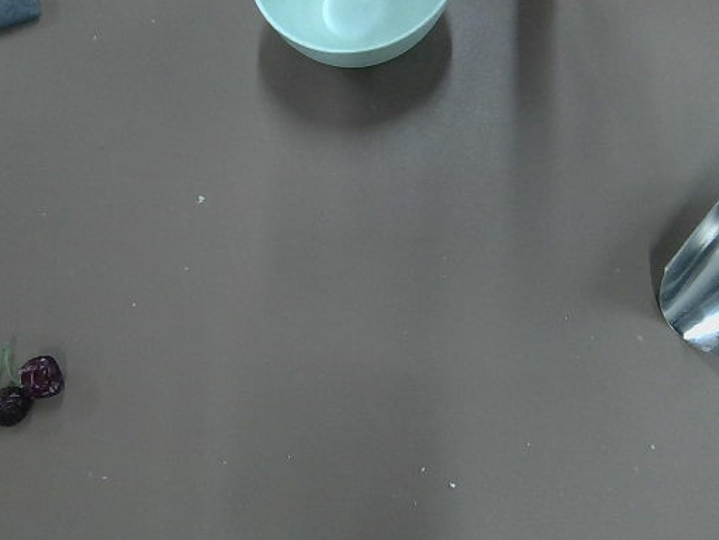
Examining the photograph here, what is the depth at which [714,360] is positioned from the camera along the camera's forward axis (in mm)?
393

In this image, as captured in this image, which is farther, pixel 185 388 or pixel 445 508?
pixel 185 388

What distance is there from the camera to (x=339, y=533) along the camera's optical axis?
394mm

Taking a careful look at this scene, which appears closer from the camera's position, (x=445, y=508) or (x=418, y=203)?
(x=445, y=508)

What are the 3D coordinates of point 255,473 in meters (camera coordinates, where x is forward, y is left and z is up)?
(0.406, 0.065, -0.127)

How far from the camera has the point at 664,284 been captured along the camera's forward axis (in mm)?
391

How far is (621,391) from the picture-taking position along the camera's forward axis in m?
0.394

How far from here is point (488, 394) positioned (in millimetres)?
402

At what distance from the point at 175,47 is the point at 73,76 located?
79mm

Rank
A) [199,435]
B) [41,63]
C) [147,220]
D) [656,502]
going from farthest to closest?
[41,63], [147,220], [199,435], [656,502]

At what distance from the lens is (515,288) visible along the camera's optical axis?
1.353ft

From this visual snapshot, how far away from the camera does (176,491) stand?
0.408 m

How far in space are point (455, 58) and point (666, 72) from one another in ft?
0.451

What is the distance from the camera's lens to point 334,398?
1.345 ft

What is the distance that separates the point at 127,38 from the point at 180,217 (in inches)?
5.84

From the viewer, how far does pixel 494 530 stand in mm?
386

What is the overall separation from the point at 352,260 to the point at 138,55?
22.5 centimetres

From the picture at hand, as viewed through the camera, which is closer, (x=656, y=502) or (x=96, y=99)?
(x=656, y=502)

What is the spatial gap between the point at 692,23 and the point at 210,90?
331 mm

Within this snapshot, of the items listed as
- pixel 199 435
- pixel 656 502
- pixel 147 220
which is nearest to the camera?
pixel 656 502

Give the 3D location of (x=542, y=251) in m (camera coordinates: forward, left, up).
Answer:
(0.416, -0.116, 0.012)

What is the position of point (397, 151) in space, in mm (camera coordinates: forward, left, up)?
(438, -26, 80)

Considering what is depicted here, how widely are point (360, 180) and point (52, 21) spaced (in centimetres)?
27.3
